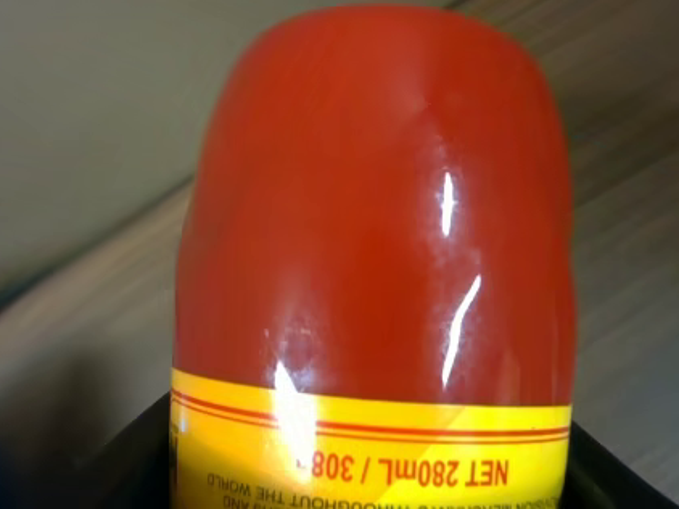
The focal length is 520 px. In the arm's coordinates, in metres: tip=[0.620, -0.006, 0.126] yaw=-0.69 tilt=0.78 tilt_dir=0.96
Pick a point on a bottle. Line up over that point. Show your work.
Bottle: at (374, 356)
Going straight down, the gripper lands at: (355, 409)
Gap right in the image ≈ 0.006 m
Gap up in the image ≈ 0.006 m
Image right, in the arm's axes = (cos(yaw), sin(yaw)) = (cos(-0.69), sin(-0.69)) = (0.771, -0.637)
Image up, in the arm's axes = (-sin(yaw), cos(yaw)) = (0.637, 0.771)
Move = gap right · image right + gap up · image up = 0.006 · (0.771, -0.637) + 0.006 · (0.637, 0.771) = (0.008, 0.001) m
Goal = tip + move = (0.620, -0.006) + (0.008, 0.001) = (0.628, -0.005) m
Distance to move = √(0.008² + 0.001²) = 0.008 m
Lined up to begin with (within 0.02 m)? 0.008 < 0.02, so yes
